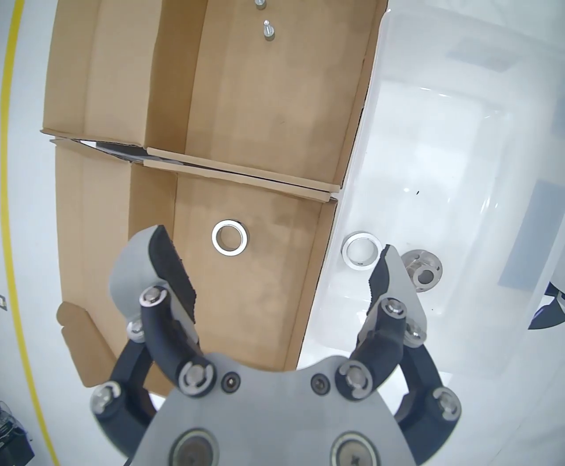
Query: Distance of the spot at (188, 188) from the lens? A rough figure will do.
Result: About 12 in
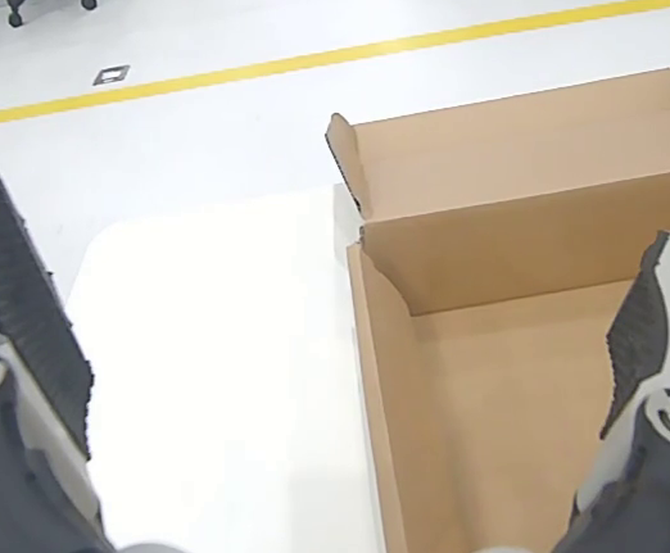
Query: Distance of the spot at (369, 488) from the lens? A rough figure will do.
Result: About 13 in
